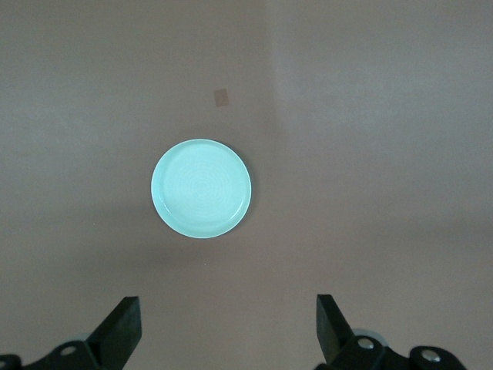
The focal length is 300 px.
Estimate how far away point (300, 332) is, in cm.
60.2
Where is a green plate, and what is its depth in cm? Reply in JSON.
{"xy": [201, 189], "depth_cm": 56.4}
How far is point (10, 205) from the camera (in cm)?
57.2
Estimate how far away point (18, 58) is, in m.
0.536
